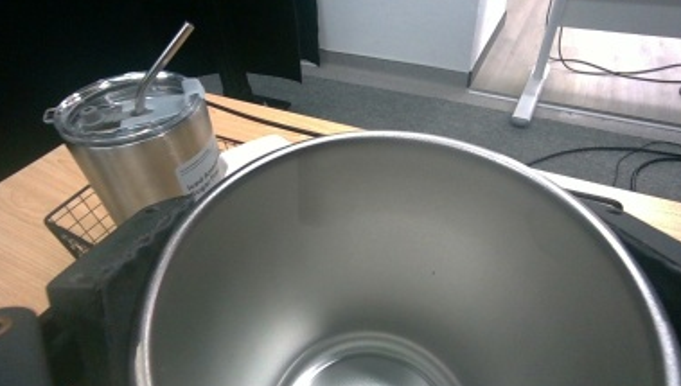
Straight-line distance, the metal straw at (164,60) to the open steel cup at (410,271): 207 mm.
The metal straw at (164,60) is at a depth of 231 mm.
In this photo, of pixel (671,146) and the open steel cup at (410,271), the more distant one is pixel (671,146).
Looking at the wooden desk at (4,218) and pixel (536,122), the camera sits closer to the wooden desk at (4,218).
From the viewpoint of this photo, the lidded steel tumbler at (142,149) is 227 mm away.
The wooden desk at (4,218) and the lidded steel tumbler at (142,149) sit about 323 mm from each other.
The real-world distance between pixel (383,191) and pixel (601,92) is approximately 1975 mm.
